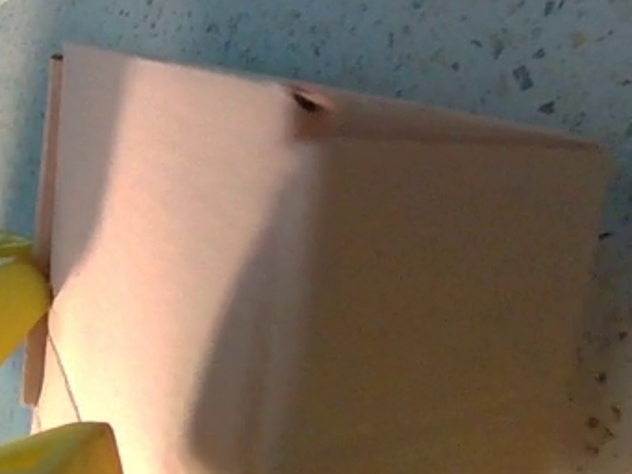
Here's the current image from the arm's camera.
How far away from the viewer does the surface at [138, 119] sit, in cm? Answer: 12.6 cm.
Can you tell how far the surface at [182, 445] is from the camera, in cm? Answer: 10.1 cm.
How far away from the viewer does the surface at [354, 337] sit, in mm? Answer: 77 mm.
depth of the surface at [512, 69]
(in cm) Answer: 12.7 cm.
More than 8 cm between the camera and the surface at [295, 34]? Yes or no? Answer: Yes.
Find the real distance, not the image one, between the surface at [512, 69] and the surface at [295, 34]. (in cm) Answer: 6.7 cm.
